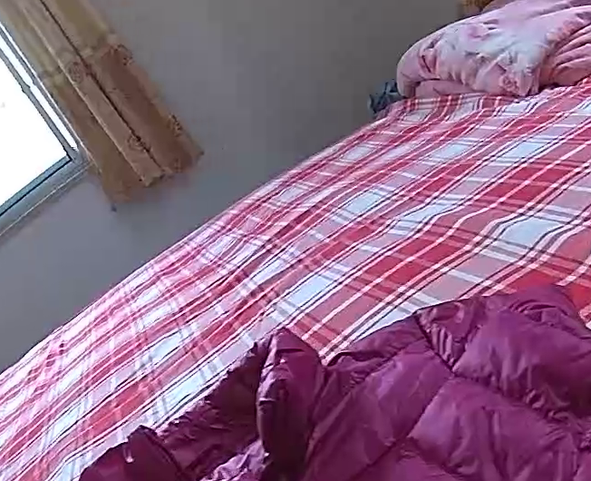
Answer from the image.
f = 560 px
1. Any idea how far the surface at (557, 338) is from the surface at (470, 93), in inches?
Looks like 34 in.
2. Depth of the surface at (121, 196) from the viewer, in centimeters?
Close to 194 cm.
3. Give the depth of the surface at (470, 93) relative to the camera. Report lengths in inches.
39 in from the camera.
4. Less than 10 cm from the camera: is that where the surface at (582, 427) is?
no
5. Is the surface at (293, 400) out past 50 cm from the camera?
no
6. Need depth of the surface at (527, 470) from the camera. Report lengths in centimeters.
The camera is 20 cm from the surface at (527, 470).
